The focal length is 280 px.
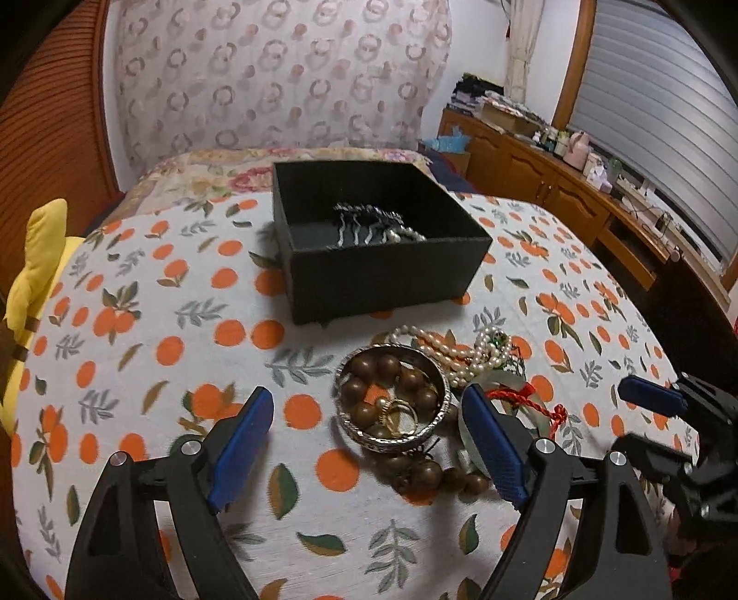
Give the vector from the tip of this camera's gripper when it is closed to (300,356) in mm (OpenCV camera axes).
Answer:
(-39, -11, 27)

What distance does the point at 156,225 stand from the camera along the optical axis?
0.22 meters

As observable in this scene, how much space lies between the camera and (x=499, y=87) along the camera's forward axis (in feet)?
4.68

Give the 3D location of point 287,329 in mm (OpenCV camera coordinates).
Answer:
(-49, 9, 168)

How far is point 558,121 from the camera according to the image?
124.6 centimetres

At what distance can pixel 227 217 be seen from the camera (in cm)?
23.7

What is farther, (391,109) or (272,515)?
(391,109)

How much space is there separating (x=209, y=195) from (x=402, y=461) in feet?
3.25

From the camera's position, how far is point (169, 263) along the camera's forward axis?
18.9 cm

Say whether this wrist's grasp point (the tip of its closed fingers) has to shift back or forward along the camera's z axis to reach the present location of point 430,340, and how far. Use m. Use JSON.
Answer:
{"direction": "forward", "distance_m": 0.046}

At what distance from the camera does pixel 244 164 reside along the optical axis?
3.273 feet

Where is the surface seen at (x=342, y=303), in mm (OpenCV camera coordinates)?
(-16, -6, 167)

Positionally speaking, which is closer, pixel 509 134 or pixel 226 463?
pixel 226 463

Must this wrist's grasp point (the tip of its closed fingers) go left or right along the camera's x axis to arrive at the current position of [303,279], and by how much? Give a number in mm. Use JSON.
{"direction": "left", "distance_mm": 33}

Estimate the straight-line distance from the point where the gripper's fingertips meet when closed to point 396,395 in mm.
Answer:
27

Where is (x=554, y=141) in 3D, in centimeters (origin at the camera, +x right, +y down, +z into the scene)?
(119.3, -110.9, 128.3)

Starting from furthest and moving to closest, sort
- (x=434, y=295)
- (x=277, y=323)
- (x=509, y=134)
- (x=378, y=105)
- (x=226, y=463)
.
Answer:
(x=378, y=105)
(x=509, y=134)
(x=434, y=295)
(x=277, y=323)
(x=226, y=463)

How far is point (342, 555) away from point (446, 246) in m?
0.17

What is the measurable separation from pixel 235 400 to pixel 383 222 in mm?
189

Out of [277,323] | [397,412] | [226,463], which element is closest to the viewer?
[226,463]

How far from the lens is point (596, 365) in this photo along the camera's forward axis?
188 mm

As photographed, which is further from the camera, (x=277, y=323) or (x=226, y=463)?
(x=277, y=323)

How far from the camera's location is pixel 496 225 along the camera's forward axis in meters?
0.31

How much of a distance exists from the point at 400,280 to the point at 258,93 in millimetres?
1969

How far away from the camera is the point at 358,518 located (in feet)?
0.35

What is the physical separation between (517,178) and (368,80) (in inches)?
47.09

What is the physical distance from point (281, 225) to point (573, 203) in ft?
4.81
